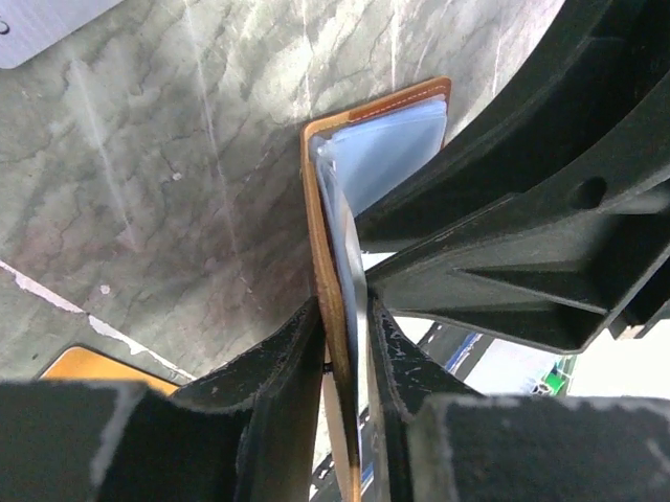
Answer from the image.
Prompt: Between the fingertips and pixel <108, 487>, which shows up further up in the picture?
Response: The fingertips.

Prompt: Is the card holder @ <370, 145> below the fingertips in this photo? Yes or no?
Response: No.

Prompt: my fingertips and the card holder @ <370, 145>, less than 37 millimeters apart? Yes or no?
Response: No.

